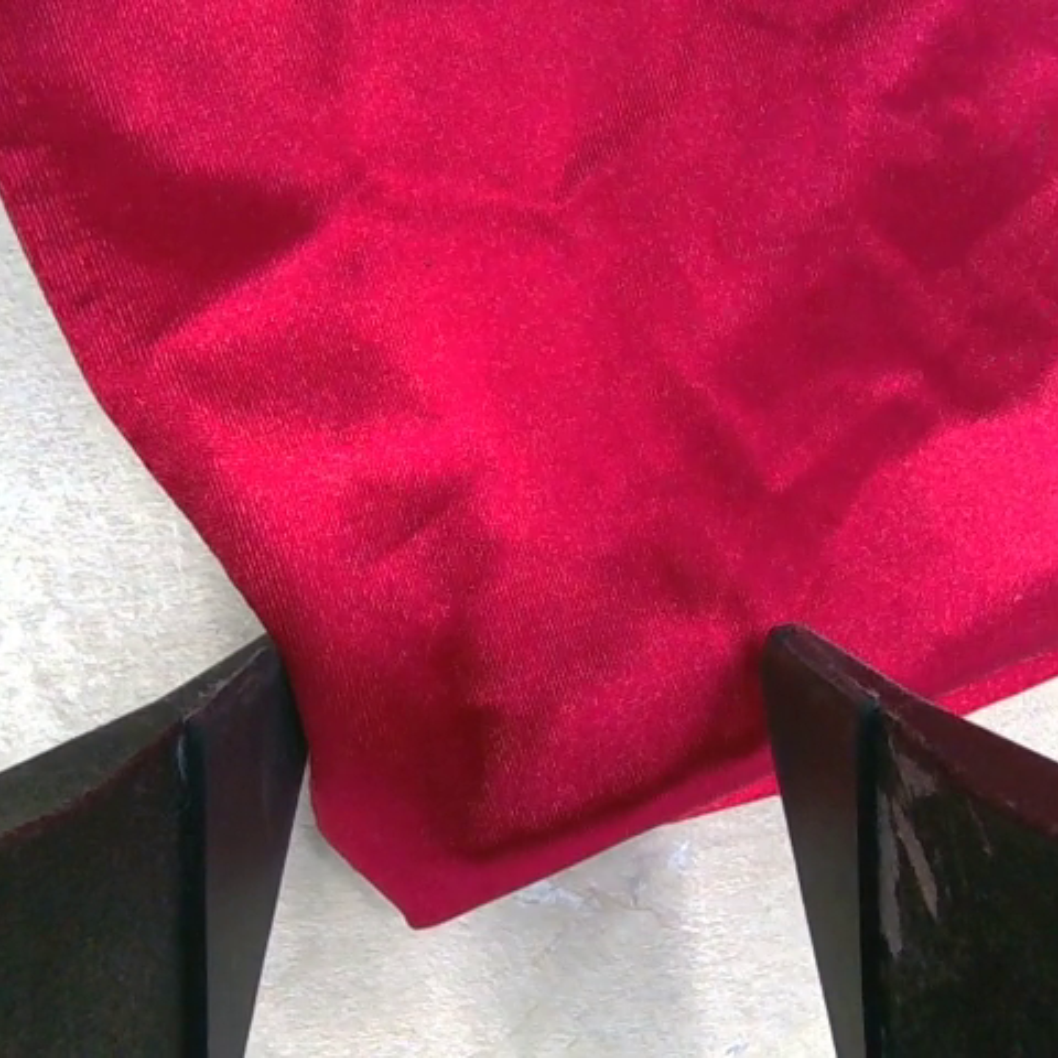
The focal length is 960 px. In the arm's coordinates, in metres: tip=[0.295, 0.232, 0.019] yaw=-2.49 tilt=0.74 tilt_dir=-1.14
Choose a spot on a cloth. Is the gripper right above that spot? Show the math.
Cloth: at (642, 329)
Where the gripper would land: (531, 634)
Offset right in the picture ≈ 0.018 m
Offset up in the picture ≈ 0.048 m
Picture right, in the arm's axes = (cos(yaw), sin(yaw)) = (cos(-2.49), sin(-2.49)) = (-0.795, -0.606)
Picture up, in the arm's axes = (-sin(yaw), cos(yaw)) = (0.606, -0.795)
Move = offset right × picture right + offset up × picture up = 0.018 × (-0.795, -0.606) + 0.048 × (0.606, -0.795) = (0.015, -0.049) m
Target = tip + move = (0.295, 0.232) + (0.015, -0.049) = (0.310, 0.183) m
Length of the move = √(0.015² + (-0.049)²) = 0.051 m
Lined up (within 0.02 m)? 0.051 ≥ 0.02, so no
